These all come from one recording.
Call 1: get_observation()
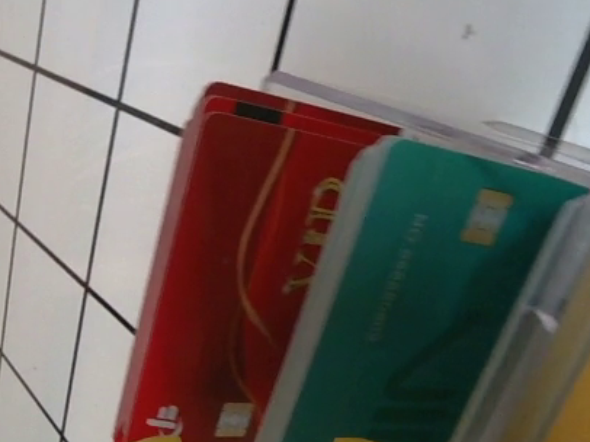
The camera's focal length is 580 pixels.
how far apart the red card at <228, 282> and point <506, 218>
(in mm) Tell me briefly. Estimated: 58 millimetres.
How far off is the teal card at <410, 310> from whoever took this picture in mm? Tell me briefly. The camera is 112 millimetres from the teal card at <410, 310>.
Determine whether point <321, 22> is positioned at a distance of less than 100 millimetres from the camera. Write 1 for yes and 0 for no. 0
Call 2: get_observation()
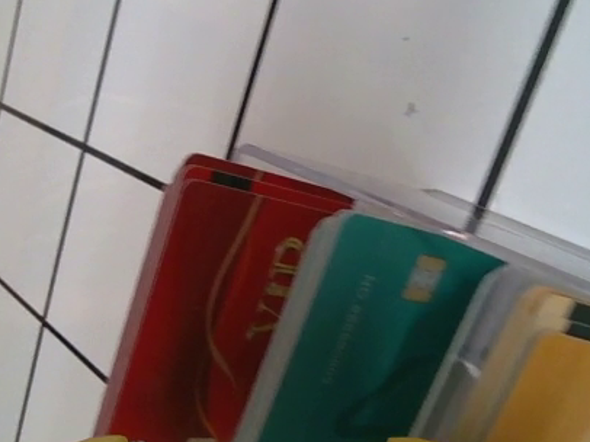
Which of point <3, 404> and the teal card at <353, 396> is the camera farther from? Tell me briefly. It's point <3, 404>.
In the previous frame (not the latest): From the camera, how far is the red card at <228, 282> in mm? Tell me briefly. The depth is 127 millimetres.
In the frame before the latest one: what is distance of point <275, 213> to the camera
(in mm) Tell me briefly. 125 millimetres or so.
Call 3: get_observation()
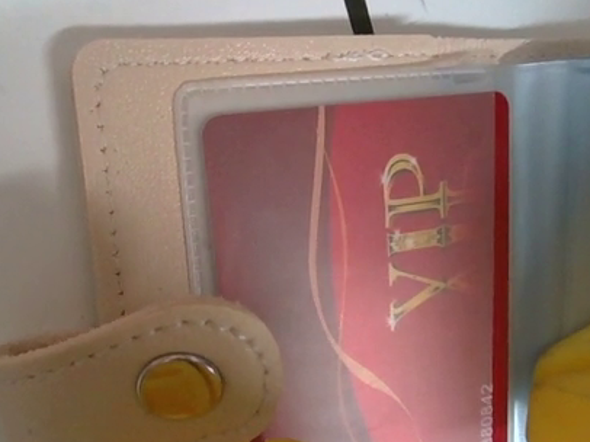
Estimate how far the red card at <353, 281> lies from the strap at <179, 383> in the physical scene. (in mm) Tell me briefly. Approximately 34 millimetres.
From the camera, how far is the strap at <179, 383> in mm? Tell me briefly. It's 77 millimetres away.
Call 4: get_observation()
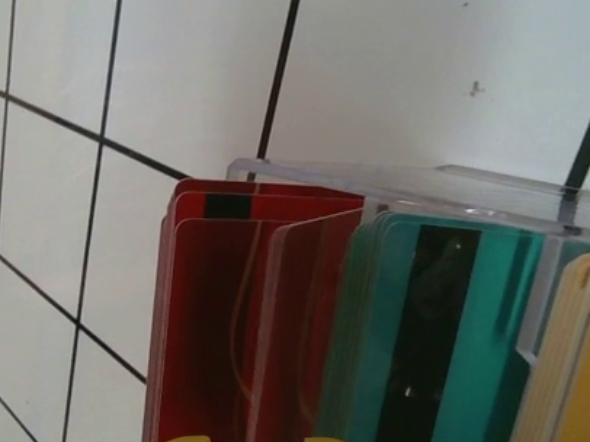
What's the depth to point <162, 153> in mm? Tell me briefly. Its depth is about 242 millimetres.
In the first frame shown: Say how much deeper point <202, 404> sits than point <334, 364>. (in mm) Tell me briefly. By about 24 millimetres.
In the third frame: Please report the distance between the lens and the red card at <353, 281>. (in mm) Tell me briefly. I'd say 95 millimetres.
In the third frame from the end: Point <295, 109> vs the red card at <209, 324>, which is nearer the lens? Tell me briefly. The red card at <209, 324>.
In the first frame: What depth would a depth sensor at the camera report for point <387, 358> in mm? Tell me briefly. Looks like 114 millimetres.
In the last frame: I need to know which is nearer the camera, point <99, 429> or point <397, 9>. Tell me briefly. That's point <397, 9>.
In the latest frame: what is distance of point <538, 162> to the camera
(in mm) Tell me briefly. The camera is 150 millimetres from point <538, 162>.
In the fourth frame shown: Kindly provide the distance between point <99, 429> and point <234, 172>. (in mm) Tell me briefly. That's roughly 172 millimetres.
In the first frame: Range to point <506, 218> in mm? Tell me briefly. 109 millimetres, roughly.
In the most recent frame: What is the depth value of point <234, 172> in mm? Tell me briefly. 206 millimetres from the camera.
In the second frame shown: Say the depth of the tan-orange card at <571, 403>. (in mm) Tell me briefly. Its depth is about 112 millimetres.
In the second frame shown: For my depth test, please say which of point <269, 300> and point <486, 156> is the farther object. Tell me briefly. Point <486, 156> is the farther one.
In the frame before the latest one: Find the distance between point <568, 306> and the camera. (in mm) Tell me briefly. Depth: 119 millimetres.
